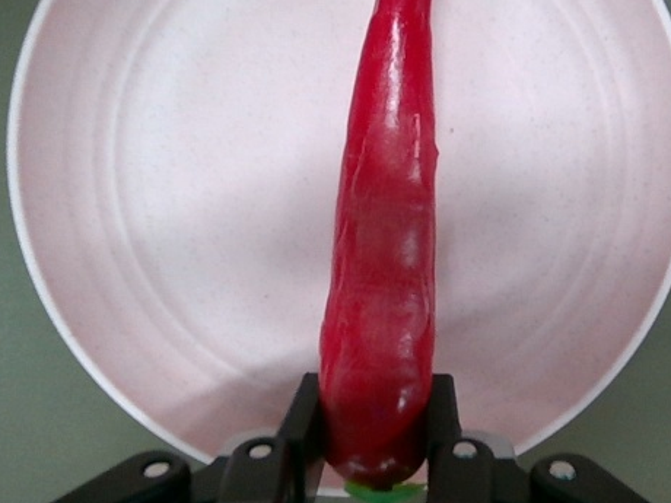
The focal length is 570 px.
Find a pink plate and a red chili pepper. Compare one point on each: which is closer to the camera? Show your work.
Pink plate: pixel (184, 78), depth ≈ 17.5 cm
Red chili pepper: pixel (375, 343), depth ≈ 13.5 cm
Depths: 13.5 < 17.5
Answer: red chili pepper
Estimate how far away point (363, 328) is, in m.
0.14
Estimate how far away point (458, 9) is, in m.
0.17
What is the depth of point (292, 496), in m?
0.12
